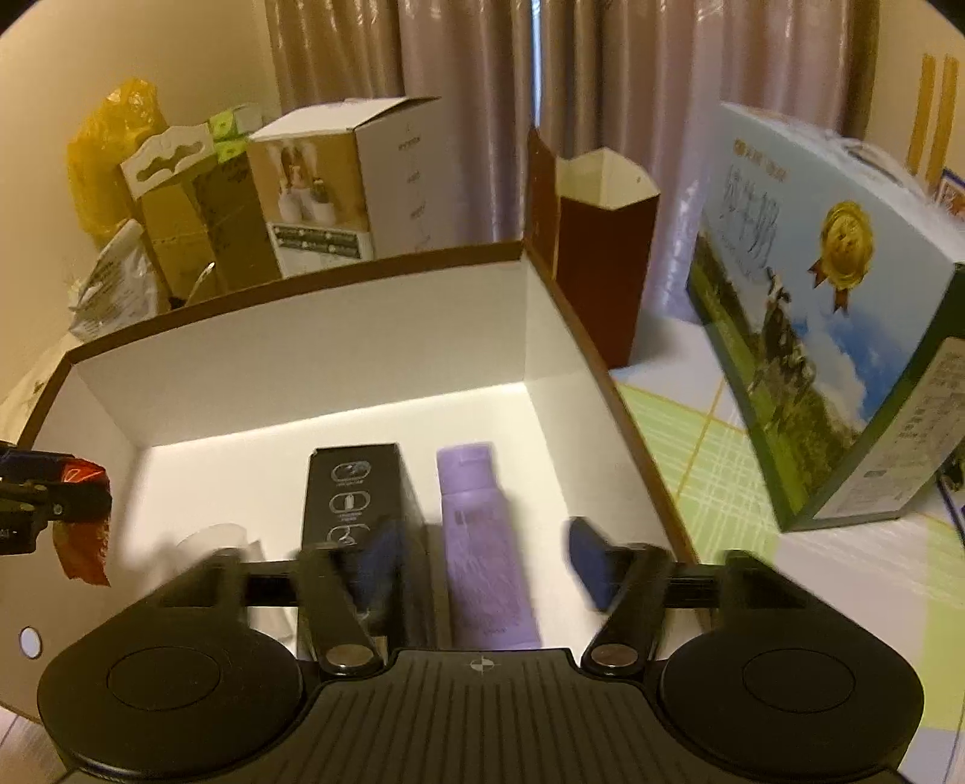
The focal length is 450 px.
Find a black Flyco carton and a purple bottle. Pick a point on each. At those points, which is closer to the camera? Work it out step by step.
Black Flyco carton: pixel (360, 499), depth ≈ 18.1 cm
Purple bottle: pixel (490, 608), depth ≈ 20.1 cm
Comparison: 18.1 < 20.1
Answer: black Flyco carton
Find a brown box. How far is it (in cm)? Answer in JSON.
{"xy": [591, 208], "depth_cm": 23.2}
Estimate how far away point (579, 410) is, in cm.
21.0
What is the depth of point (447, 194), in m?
0.395
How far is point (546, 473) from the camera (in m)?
0.277
